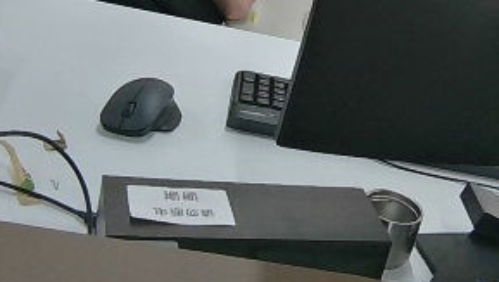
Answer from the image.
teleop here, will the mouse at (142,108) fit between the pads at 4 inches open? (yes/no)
yes

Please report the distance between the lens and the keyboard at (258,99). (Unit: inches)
~37.0 inches

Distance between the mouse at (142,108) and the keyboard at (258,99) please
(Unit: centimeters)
~15.2 centimeters

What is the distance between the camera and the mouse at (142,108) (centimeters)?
~83.5 centimeters

